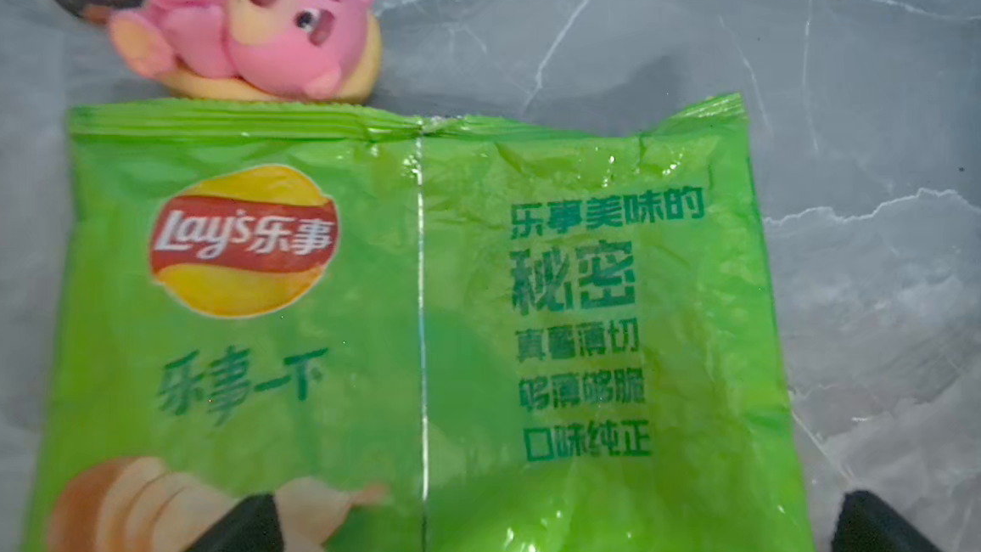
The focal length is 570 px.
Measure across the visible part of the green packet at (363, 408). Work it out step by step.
True span ≈ 16.3 cm
Edges: (49, 408), (789, 408)
Span in the image = 789 − 49 = 740 px
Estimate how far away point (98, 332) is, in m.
0.125
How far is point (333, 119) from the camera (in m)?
0.150
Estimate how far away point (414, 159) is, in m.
0.154
